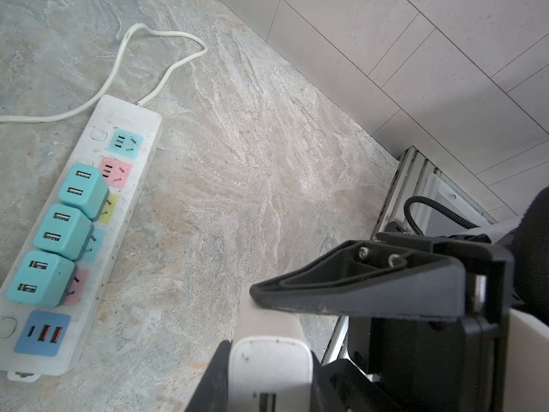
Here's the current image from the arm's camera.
Out of the spot at pixel (497, 21) and the spot at pixel (464, 376), closest to the camera is the spot at pixel (464, 376).
In this image, the depth of the spot at pixel (454, 99) is roughly 48.3 centimetres.
For the spot at pixel (37, 400) versus the spot at pixel (288, 83), the deeper object is the spot at pixel (288, 83).
The depth of the spot at pixel (315, 235) is 39.7 centimetres.
Seen from the camera, the spot at pixel (442, 62) lies at a depth of 45.6 centimetres.
Taking depth into account, the spot at pixel (464, 376) and the spot at pixel (288, 83) are 50.3 centimetres apart.
